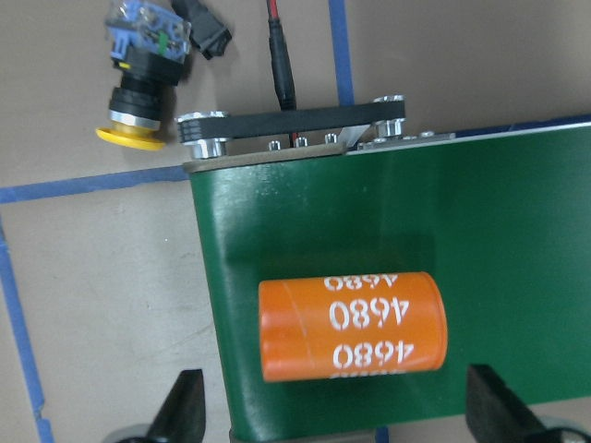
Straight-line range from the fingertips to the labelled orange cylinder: 3.1 centimeters.
